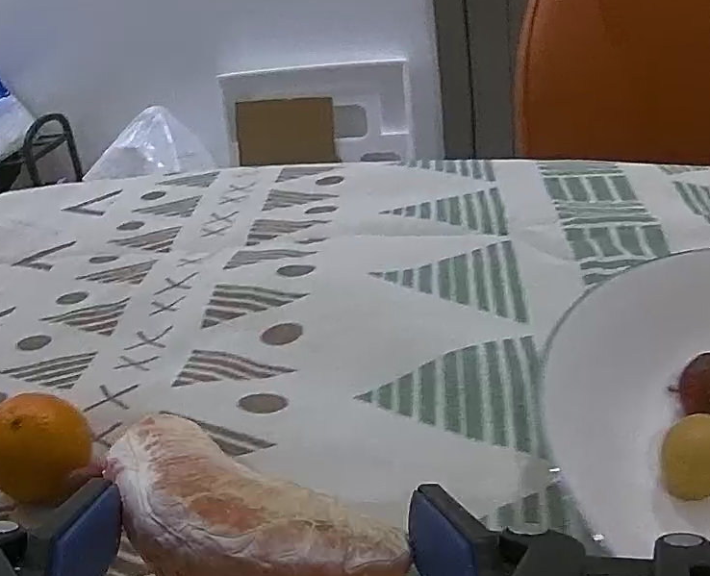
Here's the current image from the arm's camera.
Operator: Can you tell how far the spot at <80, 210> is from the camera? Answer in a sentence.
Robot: From the lens, the spot at <80, 210> is about 48.7 centimetres away.
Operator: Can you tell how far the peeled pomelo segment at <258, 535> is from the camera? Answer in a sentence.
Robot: From the lens, the peeled pomelo segment at <258, 535> is about 11.5 centimetres away.
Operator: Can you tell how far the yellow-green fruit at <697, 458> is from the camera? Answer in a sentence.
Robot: From the lens, the yellow-green fruit at <697, 458> is about 19.6 centimetres away.
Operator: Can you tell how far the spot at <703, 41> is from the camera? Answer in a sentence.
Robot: From the lens, the spot at <703, 41> is about 64.4 centimetres away.
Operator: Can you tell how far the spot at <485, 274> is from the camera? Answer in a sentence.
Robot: From the lens, the spot at <485, 274> is about 33.9 centimetres away.
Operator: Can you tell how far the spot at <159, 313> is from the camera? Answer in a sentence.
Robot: From the lens, the spot at <159, 313> is about 33.6 centimetres away.
